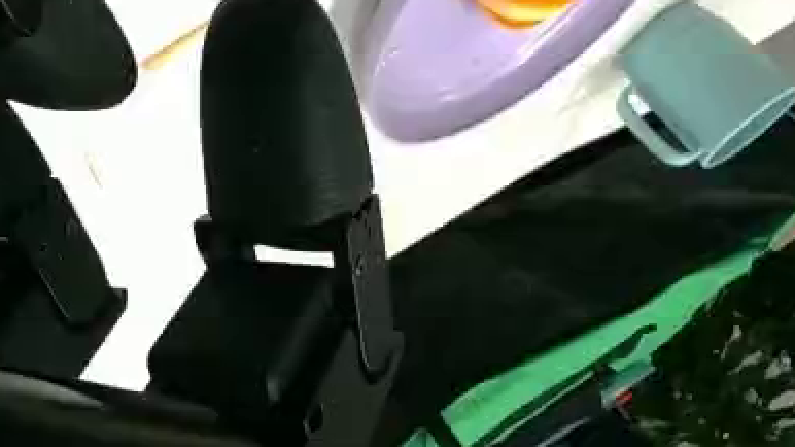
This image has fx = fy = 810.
Measure the width of the teal mug from the image. Answer in centimetres. Format: JSON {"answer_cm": 11.1}
Which sits further from the lens, the teal mug or the lilac plate? Format: JSON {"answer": "teal mug"}
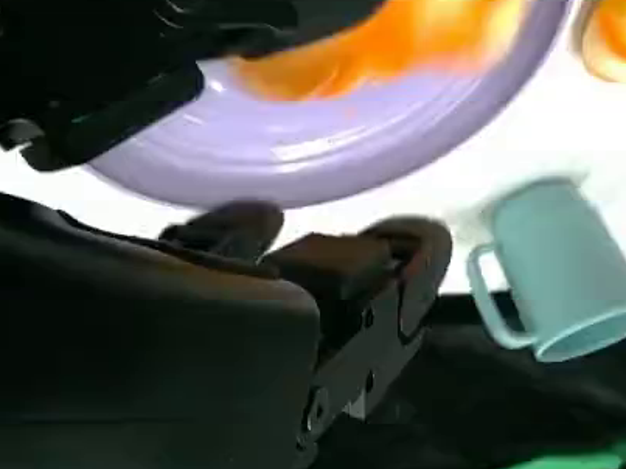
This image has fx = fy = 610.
Which sits further from the lens, the teal mug or the lilac plate? Format: JSON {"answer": "teal mug"}
